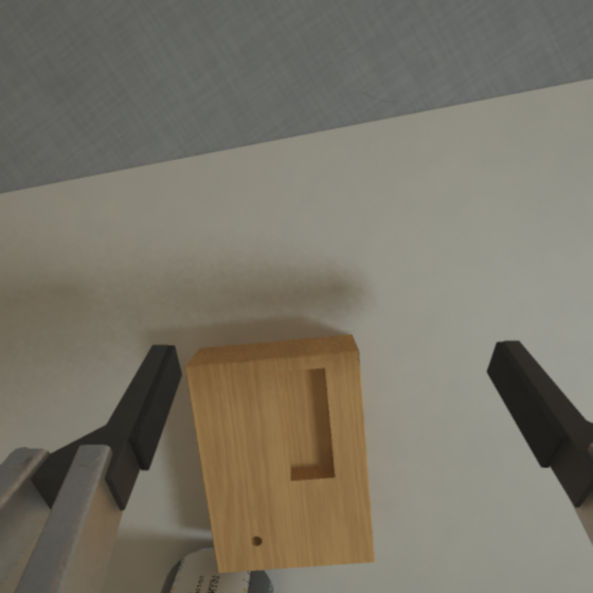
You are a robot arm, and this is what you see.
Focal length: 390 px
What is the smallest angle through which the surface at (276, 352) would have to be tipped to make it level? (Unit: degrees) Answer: 90
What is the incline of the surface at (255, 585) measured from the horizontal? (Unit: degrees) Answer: 90
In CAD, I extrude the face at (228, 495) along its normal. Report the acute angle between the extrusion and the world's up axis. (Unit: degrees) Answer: 0
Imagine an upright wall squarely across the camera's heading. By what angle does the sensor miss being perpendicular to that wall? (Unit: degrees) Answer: 11
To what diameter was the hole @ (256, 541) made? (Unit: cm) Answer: 0.5
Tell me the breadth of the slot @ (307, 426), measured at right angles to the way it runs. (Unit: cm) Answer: 1.8
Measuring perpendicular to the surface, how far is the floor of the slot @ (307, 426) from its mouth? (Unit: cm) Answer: 0.7
